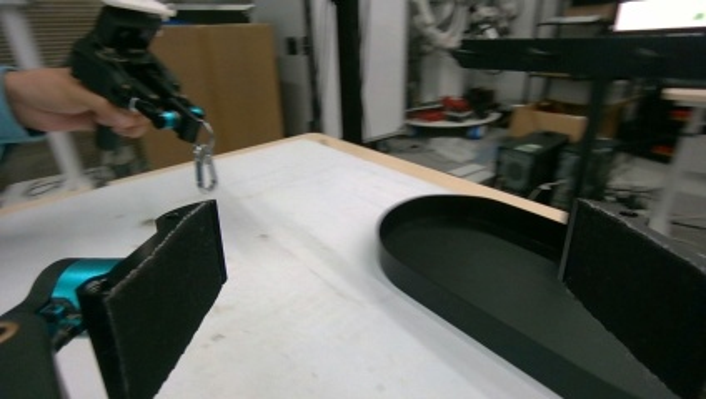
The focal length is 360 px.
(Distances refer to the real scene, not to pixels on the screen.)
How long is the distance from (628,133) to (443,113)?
4.341ft

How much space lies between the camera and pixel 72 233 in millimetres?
434

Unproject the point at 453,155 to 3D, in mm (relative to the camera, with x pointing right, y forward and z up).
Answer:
(776, 2778, 334)

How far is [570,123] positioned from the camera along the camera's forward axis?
2.402 meters

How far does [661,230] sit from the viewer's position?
1.516 m

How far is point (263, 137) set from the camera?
2.243m

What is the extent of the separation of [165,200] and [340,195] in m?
0.246

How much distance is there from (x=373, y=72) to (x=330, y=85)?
0.634m

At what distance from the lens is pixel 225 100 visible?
202.6 cm

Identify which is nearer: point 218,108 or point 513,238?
point 513,238

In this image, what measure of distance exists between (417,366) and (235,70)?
6.826ft

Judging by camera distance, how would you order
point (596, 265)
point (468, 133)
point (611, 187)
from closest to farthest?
point (596, 265) → point (611, 187) → point (468, 133)

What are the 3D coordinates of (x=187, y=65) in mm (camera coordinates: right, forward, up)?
(-845, 1841, 683)

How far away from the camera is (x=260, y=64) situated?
210.6 cm

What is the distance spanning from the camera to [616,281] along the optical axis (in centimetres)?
7.5

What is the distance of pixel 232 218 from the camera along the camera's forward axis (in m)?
0.450

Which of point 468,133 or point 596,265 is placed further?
point 468,133
